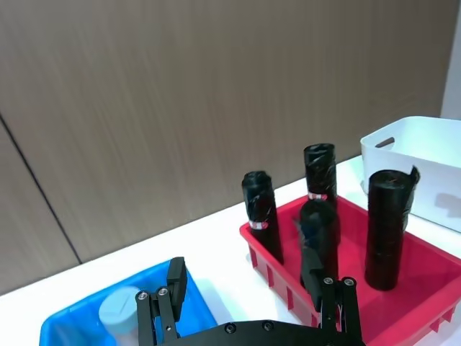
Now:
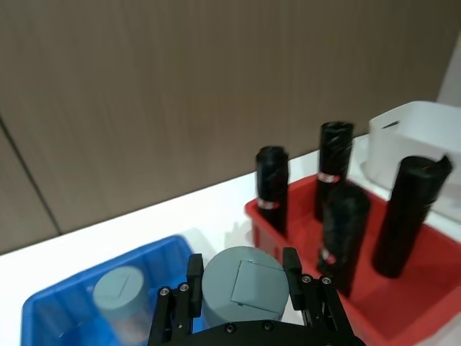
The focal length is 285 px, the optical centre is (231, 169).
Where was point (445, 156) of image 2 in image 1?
[414, 168]
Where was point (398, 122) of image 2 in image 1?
[393, 138]
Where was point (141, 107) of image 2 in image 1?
[145, 144]
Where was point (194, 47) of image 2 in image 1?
[188, 88]
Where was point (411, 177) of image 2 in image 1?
[380, 190]
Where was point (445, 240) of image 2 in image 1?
[429, 249]
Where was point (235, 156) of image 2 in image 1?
[237, 182]
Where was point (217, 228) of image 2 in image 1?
[219, 250]
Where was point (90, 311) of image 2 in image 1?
[100, 330]
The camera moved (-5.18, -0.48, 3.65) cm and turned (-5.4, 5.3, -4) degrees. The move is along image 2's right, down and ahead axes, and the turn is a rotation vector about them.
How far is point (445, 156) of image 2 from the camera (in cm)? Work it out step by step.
Same point in image 1: (414, 168)
Lens distortion: small
Without the rotation = (414, 168) rotated by (5.4, -5.3, 4) degrees = (380, 153)
Disparity in x = 380 - 445 = -65 px
Pixels from centre = 380 - 231 = 149 px
Depth = (focal length × move right - pixels from centre × move ahead) / disparity = (285 × (-5.18) - 149 × 3.65) / (-65) = (-1476.3 - 543.85) / (-65) = -2020.15 / (-65) = 31.1 cm
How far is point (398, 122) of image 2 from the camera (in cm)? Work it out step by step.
Same point in image 1: (393, 138)
Lens distortion: small
Without the rotation = (393, 138) rotated by (5.4, -5.3, 4) degrees = (364, 123)
Disparity in x = 364 - 398 = -34 px
Pixels from centre = 364 - 231 = 133 px
Depth = (focal length × move right - pixels from centre × move ahead) / disparity = (285 × (-5.18) - 133 × 3.65) / (-34) = (-1476.3 - 485.45) / (-34) = -1961.75 / (-34) = 57.7 cm
